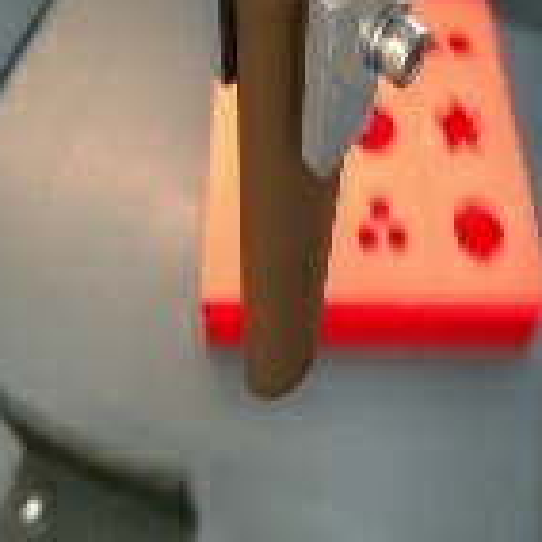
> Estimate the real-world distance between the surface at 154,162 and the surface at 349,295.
0.199 metres.
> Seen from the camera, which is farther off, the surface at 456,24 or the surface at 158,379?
The surface at 456,24.
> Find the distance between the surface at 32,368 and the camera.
0.423 metres.
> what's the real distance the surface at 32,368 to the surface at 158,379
0.090 metres.
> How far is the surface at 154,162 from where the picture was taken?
0.495 metres.
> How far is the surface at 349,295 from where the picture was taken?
0.390 metres.
